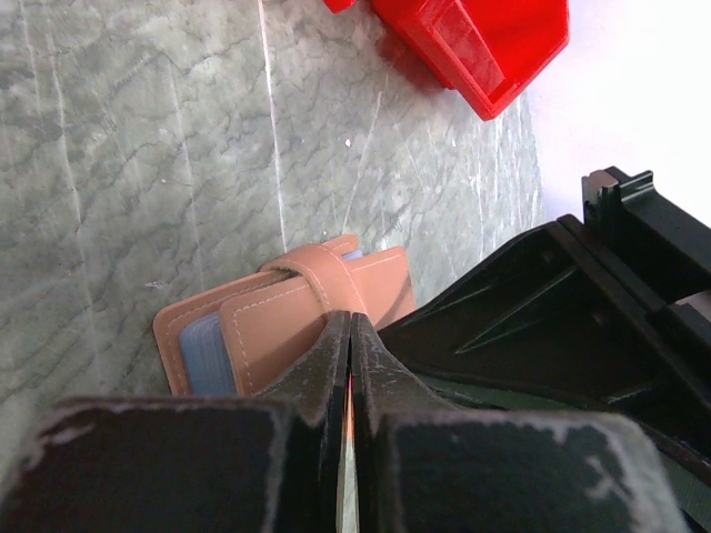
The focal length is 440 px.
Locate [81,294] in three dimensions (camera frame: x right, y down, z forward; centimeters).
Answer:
(-6.9, 0.7, 11.0)

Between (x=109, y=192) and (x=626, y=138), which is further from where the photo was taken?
(x=626, y=138)

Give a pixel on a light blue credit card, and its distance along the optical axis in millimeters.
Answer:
(203, 353), 123 millimeters

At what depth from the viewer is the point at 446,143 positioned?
303 millimetres

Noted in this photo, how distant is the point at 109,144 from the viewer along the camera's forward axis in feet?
0.38

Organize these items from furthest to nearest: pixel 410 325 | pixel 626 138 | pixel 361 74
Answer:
pixel 626 138, pixel 361 74, pixel 410 325

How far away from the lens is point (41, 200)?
10.3 centimetres

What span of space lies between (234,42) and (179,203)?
0.06 m

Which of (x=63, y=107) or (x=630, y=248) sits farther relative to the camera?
(x=630, y=248)

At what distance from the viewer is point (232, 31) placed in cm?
15.2

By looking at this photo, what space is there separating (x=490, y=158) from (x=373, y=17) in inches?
7.60

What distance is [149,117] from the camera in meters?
0.13

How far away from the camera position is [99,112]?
0.11m

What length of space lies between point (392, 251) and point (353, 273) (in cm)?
3.3

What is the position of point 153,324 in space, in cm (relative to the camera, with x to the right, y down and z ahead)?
(-5.7, 1.6, 12.3)

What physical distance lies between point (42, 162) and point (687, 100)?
59.0cm

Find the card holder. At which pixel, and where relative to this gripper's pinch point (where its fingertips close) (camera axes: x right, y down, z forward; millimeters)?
(283, 328), offset (-23, -1, -18)

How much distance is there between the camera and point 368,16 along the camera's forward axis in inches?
8.84

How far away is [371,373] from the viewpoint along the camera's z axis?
92 mm
